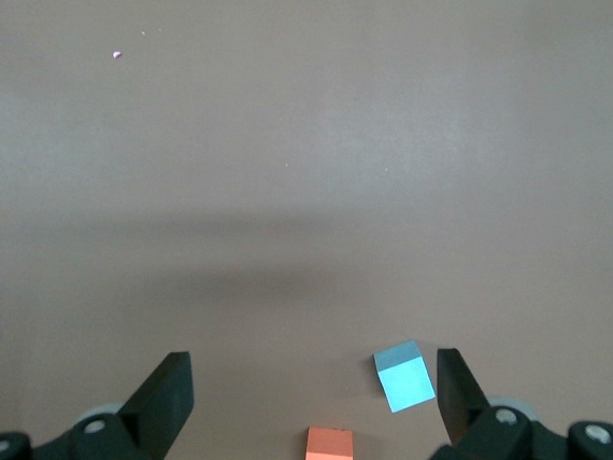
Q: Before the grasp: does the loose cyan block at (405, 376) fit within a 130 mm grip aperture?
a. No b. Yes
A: b.
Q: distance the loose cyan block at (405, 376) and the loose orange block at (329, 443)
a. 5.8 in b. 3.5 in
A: a.
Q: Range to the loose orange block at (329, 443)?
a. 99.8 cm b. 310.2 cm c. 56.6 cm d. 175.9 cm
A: c.
